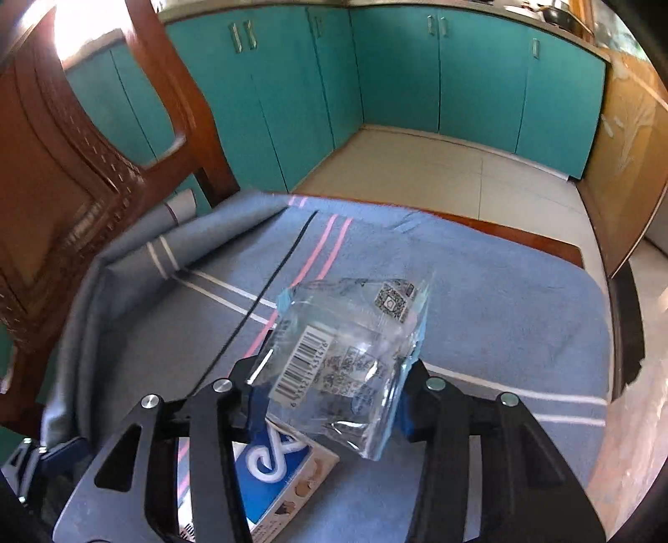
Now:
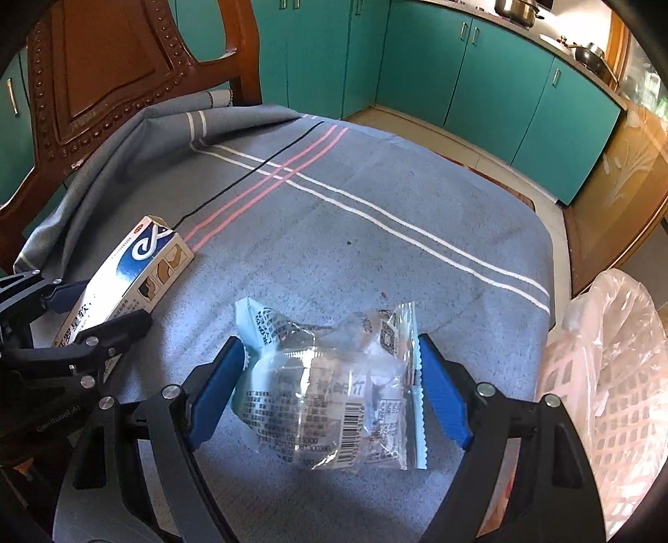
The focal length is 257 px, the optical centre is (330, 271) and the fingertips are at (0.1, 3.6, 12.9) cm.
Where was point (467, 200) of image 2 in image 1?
[519, 309]
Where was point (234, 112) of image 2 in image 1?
[202, 230]
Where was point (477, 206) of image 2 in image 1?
[531, 314]
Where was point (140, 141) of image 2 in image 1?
[109, 295]
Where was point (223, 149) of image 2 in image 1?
[204, 279]
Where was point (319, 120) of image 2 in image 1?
[310, 209]
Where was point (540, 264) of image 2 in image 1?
[601, 365]
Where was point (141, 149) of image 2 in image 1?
[113, 305]
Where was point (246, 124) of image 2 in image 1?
[221, 239]
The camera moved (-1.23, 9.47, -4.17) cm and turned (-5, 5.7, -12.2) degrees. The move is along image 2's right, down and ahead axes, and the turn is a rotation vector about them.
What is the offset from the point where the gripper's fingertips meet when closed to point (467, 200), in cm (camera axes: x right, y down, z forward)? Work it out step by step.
Match in image 1: (519, 309)
Lens distortion: too large to triangulate
Estimated depth ≈ 19.0 cm
Right of the camera ≈ 11.7 cm
Down from the camera ≈ -6.0 cm
Offset = (right, down, depth) − fingertips = (11.7, -6.0, 19.0) − (0.1, 3.6, 12.9) = (11.6, -9.6, 6.1) cm
Would the fingertips close on that exact spot? no
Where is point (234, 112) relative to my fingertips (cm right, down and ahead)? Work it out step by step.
Match in image 1: (202, 230)
Lens distortion: too large to triangulate
Estimated depth ≈ 22.7 cm
Right of the camera ≈ -10.5 cm
Down from the camera ≈ -17.3 cm
Offset = (right, down, depth) − fingertips = (-10.5, -17.3, 22.7) − (0.1, 3.6, 12.9) = (-10.6, -20.9, 9.8) cm
Would the fingertips close on that exact spot? no
